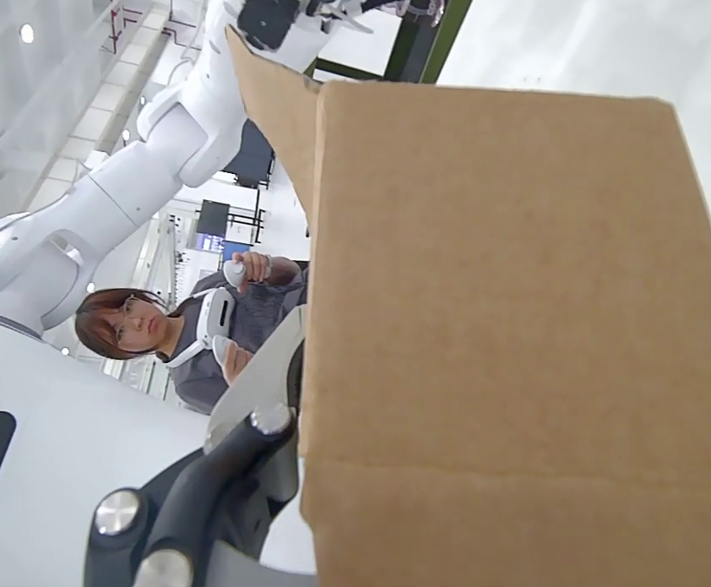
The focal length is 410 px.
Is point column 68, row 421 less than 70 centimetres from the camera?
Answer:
Yep.
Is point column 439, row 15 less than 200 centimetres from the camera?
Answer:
Yep.
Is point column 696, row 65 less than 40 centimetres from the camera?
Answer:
Yep.
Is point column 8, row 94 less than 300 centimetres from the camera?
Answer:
Nope.
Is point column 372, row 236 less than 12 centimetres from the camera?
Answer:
Yep.
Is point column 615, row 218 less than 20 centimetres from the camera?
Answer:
Yep.
